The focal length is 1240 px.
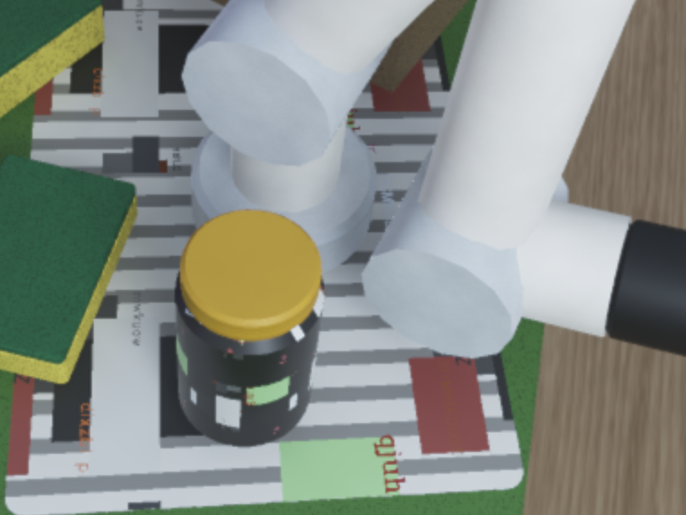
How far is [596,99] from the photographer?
1628 mm

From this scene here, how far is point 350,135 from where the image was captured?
647 mm

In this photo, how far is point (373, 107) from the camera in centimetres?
70.6

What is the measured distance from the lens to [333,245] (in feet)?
2.027

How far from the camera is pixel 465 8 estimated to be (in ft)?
2.494

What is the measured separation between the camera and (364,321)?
0.625 m

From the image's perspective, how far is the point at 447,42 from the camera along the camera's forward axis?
0.742 m

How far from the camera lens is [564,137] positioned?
482mm

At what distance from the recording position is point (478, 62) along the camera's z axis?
0.464 metres
